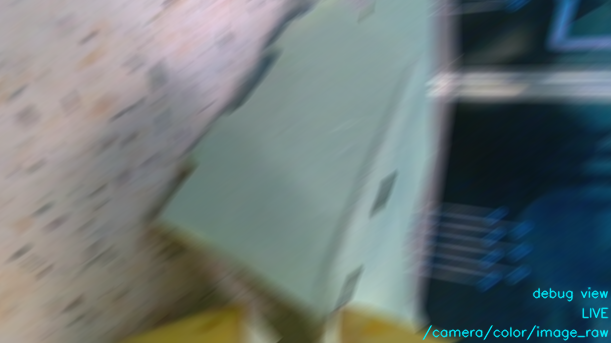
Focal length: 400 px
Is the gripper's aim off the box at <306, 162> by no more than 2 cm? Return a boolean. False
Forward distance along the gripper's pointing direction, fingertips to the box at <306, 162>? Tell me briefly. Something like 2.5 cm.
